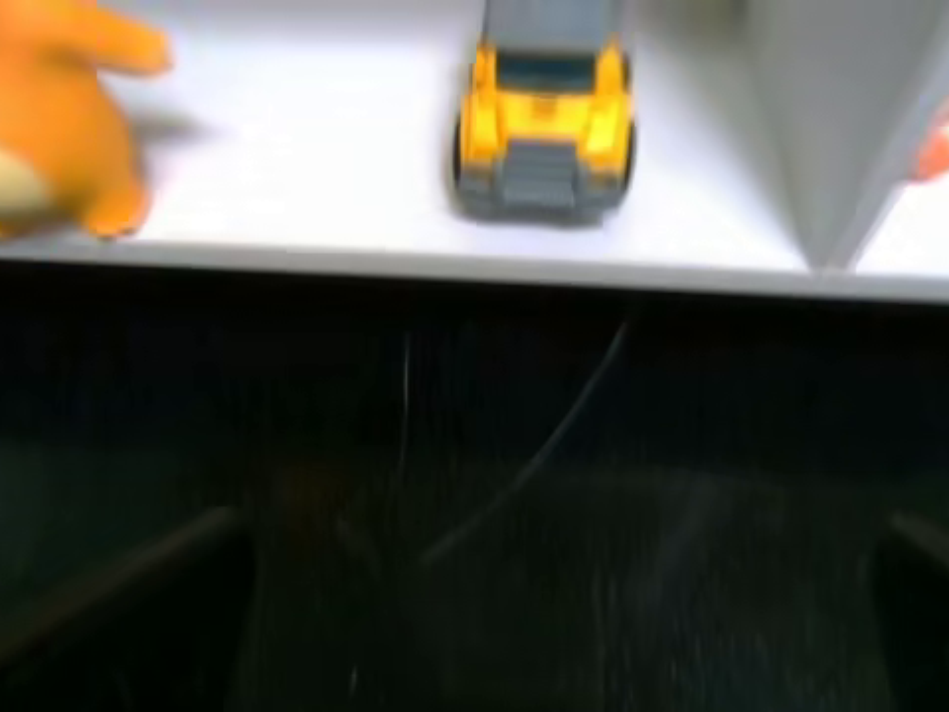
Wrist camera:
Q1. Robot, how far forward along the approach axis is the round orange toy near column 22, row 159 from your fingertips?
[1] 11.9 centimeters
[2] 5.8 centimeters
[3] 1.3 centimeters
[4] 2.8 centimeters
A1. [1]

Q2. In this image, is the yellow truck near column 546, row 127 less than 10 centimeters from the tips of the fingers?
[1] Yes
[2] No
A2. [2]

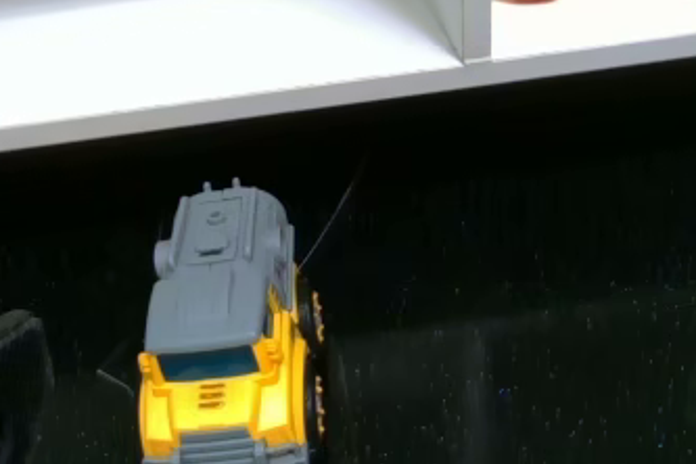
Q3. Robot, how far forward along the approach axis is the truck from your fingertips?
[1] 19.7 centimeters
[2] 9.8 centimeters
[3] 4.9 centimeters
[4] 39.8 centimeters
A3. [2]

